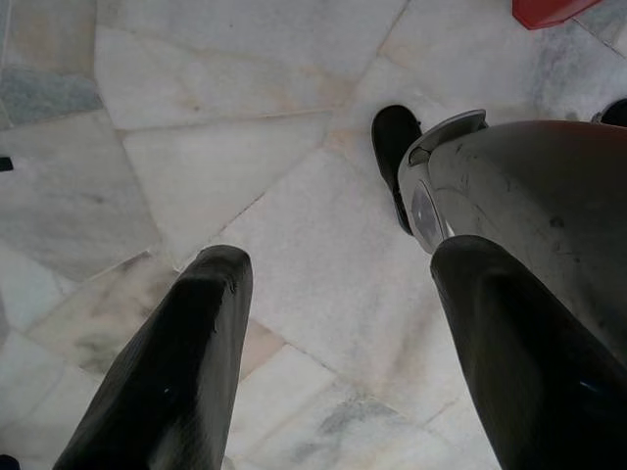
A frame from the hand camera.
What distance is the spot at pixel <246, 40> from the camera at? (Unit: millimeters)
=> 562mm
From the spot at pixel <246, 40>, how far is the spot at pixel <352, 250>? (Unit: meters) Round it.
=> 0.35m
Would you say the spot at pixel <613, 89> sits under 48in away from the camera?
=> Yep
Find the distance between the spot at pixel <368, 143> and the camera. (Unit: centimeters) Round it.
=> 59cm
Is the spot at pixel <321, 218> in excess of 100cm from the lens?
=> Nope
